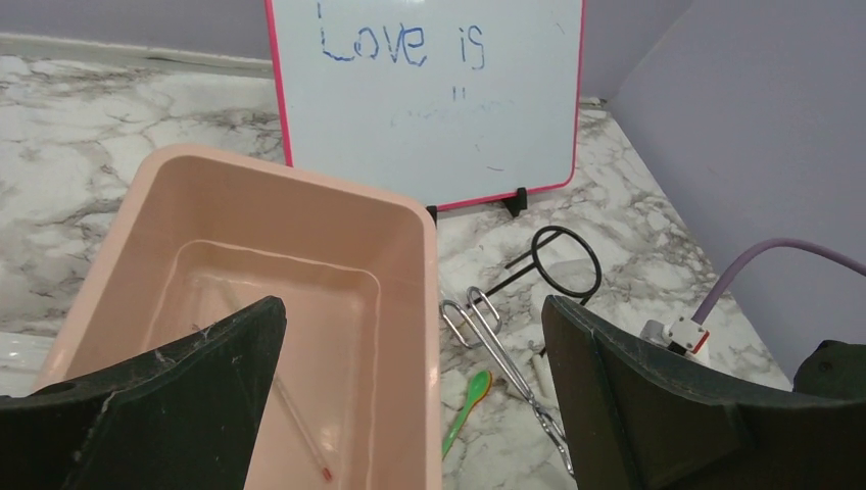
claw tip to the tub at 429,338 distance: 17 cm.
